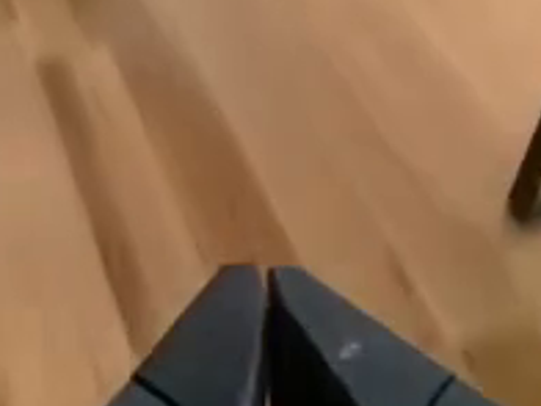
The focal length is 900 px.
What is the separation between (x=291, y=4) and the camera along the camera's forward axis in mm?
543

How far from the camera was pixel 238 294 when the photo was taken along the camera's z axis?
9.6 centimetres

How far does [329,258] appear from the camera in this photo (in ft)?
1.39

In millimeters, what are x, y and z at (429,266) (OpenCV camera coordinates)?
(72, 29, 423)

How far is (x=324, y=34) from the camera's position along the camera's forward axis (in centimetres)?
52.5

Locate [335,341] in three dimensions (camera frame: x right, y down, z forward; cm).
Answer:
(0.6, 1.3, 8.4)

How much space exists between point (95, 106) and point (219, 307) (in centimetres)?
40.7

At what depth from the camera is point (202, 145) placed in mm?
466

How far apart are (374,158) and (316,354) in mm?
387

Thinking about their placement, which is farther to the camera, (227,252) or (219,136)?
(219,136)

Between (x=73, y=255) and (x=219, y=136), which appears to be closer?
(x=73, y=255)

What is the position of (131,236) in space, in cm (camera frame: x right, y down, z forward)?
(-6.8, 1.6, 42.8)

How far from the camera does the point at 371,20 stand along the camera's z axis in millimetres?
533

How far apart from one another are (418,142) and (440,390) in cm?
40.5

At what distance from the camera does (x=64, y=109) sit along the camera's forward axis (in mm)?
480

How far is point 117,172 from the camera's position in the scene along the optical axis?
1.486ft

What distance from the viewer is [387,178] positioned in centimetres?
45.7

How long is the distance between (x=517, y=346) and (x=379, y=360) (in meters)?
0.34

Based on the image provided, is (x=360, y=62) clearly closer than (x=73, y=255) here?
No

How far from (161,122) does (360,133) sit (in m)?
0.10
